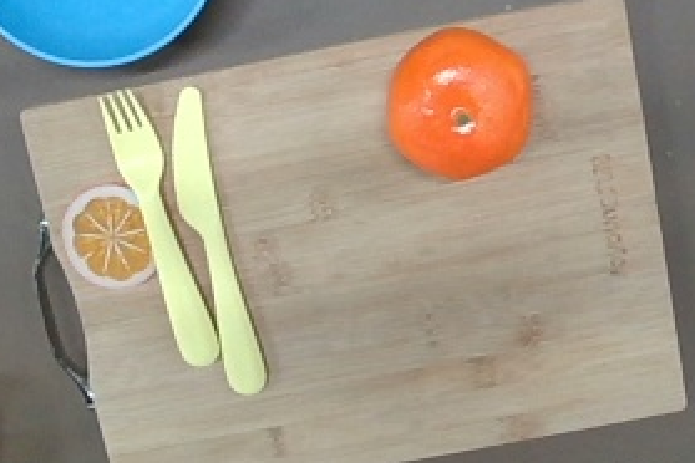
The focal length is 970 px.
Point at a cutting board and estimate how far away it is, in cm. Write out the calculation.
Pixel: (486, 312)
Edge pixels: (79, 306), (654, 200)
Span in pixels = √((654 − 79)² + (306 − 200)²) = 585 px
Physical span ≈ 32.2 cm
Distance = focal length × physical span / span in pixels = 970 × 32.2 / 585 = 53.4 cm
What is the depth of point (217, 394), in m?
0.543
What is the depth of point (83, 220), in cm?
52.6
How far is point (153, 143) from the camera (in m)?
0.517
